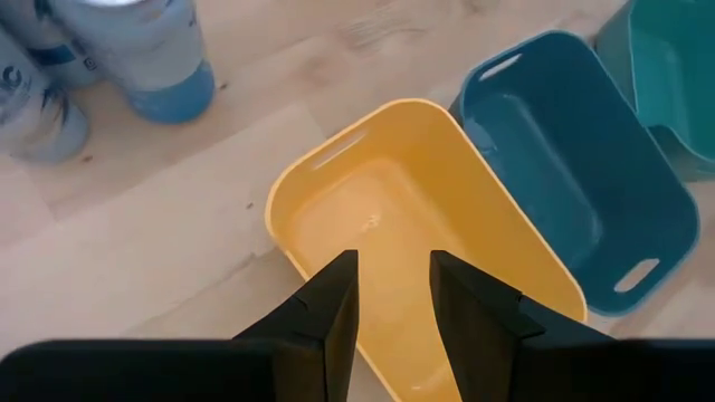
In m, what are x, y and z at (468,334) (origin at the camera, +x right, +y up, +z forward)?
(0.023, -0.028, 0.077)

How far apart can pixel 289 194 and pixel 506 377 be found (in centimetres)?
19.3

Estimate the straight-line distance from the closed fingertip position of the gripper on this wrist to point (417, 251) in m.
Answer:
0.201

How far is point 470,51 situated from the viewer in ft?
1.192

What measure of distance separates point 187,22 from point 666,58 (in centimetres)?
52.1

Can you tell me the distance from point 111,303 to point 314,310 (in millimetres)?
243

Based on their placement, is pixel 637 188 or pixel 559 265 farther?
pixel 637 188

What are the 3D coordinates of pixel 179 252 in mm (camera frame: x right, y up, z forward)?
(-131, -35, 260)

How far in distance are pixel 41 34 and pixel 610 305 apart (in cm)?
40.5

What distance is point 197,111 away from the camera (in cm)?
27.2

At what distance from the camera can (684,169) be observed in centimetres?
33.3

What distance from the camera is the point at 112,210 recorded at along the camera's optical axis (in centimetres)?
25.5

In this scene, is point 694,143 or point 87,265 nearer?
point 87,265

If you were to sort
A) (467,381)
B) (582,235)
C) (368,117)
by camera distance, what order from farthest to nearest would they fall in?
(582,235), (368,117), (467,381)

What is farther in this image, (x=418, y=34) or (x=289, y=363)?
(x=418, y=34)

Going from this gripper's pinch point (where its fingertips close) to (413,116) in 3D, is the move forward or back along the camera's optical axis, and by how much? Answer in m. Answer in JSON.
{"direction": "forward", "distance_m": 0.142}

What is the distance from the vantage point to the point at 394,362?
282 millimetres

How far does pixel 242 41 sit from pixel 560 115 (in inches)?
11.56

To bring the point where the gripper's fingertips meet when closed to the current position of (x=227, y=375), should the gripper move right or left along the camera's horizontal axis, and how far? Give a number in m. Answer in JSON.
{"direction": "left", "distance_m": 0.023}

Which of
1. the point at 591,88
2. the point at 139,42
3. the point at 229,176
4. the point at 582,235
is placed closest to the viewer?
the point at 139,42

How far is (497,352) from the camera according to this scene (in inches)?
2.52

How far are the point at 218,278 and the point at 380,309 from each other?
12.6 cm

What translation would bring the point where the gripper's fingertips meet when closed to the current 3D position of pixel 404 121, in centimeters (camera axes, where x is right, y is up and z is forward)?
(2.1, 7.8, 14.7)

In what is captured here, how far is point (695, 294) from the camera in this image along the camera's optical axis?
374mm

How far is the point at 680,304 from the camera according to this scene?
1.202ft

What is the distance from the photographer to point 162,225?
26.1 centimetres

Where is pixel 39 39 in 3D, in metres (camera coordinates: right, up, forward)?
(-0.187, 0.096, 0.209)
